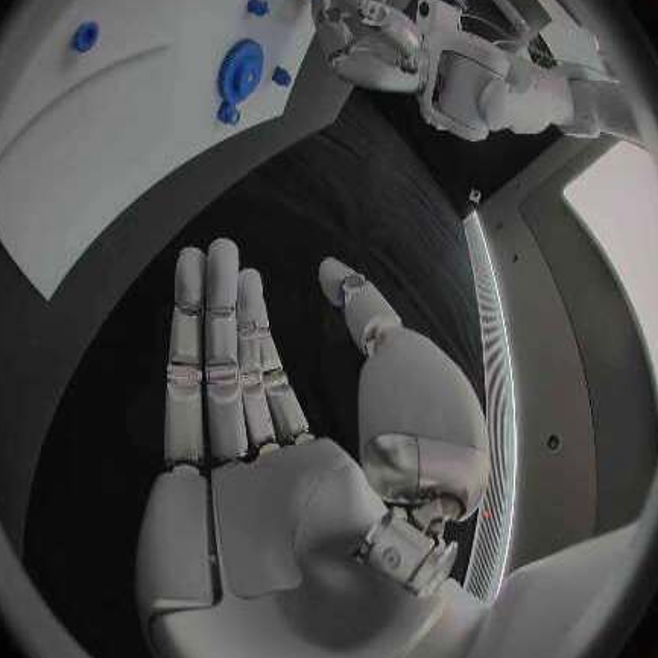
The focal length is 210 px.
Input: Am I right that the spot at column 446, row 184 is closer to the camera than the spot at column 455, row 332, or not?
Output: no
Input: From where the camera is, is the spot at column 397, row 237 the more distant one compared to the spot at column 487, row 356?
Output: no
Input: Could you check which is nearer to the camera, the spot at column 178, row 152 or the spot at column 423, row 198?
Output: the spot at column 178, row 152
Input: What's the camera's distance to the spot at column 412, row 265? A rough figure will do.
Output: 1.2 meters
